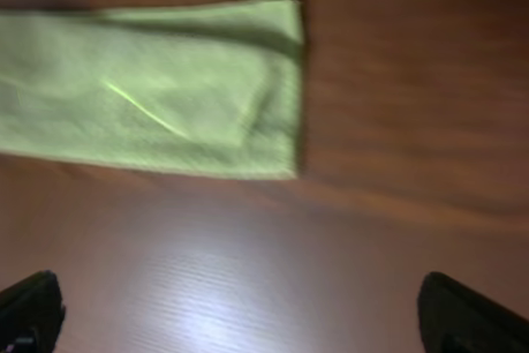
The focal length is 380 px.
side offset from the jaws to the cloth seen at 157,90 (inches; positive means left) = +2.4
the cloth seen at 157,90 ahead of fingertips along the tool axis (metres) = 0.212
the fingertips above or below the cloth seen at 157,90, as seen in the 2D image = below
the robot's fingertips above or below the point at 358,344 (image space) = above
